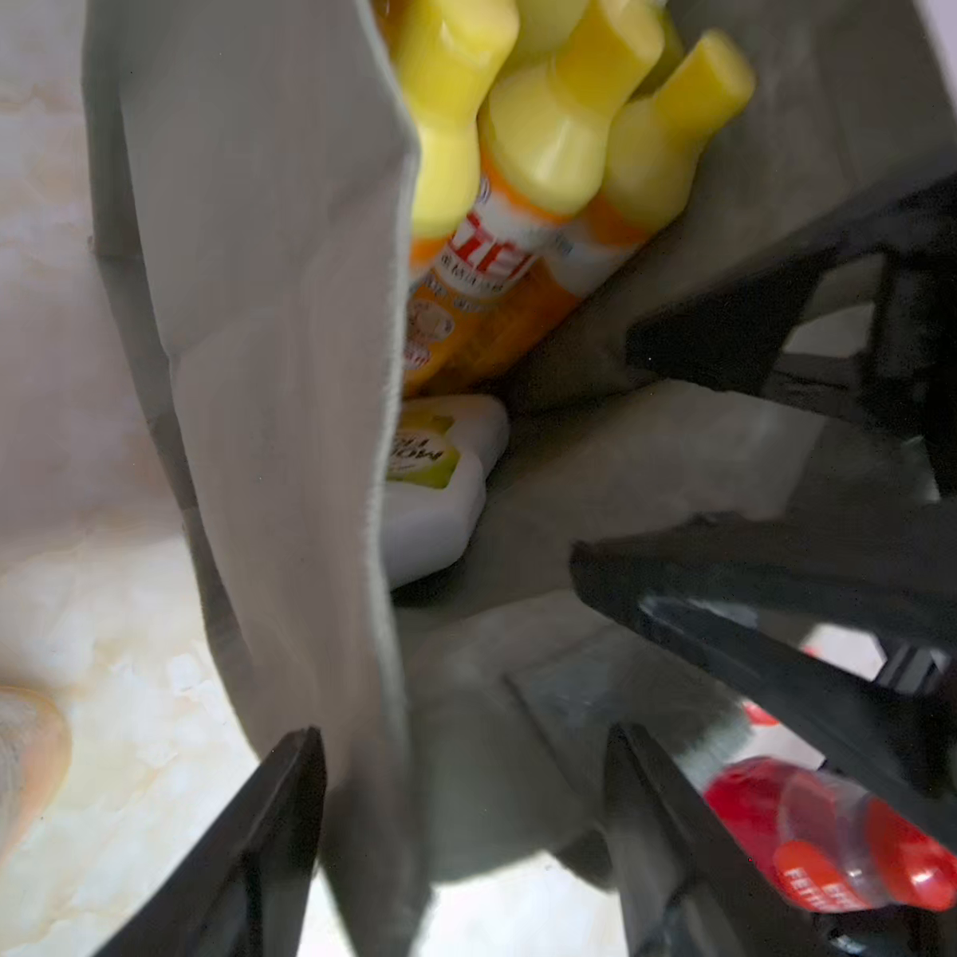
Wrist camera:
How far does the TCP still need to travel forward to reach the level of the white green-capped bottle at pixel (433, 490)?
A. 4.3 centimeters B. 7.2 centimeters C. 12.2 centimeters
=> C
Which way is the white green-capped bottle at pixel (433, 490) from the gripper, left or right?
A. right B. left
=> B
